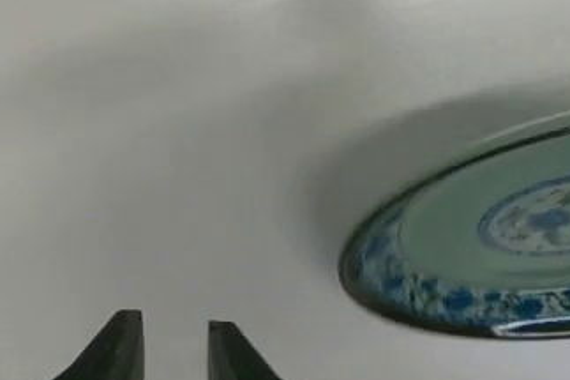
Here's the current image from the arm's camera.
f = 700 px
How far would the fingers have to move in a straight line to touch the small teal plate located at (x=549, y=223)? 18.1 centimeters
